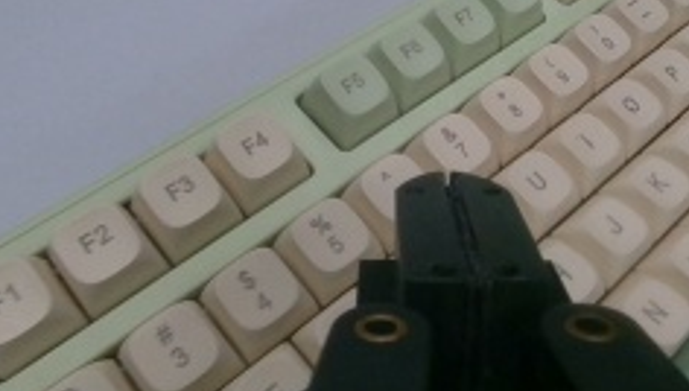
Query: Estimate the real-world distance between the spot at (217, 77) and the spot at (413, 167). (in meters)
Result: I'd say 0.087m.
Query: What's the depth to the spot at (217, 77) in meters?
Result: Roughly 0.201m.
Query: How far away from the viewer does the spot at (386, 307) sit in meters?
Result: The spot at (386, 307) sits about 0.071m away.
